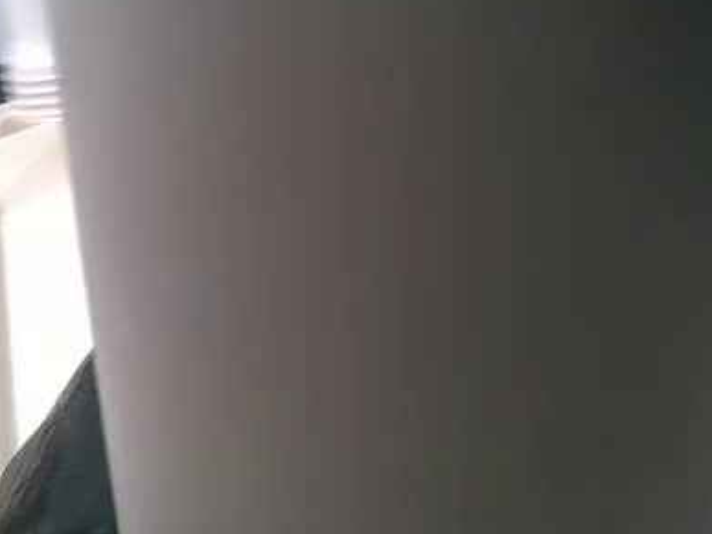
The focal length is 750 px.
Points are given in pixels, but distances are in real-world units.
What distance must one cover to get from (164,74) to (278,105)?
0.016 m

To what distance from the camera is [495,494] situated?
0.179 feet

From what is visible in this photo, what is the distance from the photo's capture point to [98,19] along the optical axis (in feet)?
0.239

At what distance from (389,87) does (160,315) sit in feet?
0.084

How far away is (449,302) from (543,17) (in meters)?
0.018

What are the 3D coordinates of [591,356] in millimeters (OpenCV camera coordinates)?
(15, 6, 51)

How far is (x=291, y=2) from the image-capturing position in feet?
0.149

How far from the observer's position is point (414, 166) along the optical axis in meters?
0.046

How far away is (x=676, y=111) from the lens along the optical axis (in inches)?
1.81

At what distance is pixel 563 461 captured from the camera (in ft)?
0.178

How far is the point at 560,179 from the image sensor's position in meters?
0.046

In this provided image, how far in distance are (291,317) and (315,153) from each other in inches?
0.44

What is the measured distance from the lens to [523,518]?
0.183ft

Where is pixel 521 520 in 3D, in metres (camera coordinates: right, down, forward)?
(0.012, 0.018, 0.056)

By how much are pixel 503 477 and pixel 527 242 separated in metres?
0.017

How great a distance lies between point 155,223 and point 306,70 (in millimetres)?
19

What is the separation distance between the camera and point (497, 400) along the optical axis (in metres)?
0.051

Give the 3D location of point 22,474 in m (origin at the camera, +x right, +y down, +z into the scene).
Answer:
(-0.029, 0.018, 0.062)
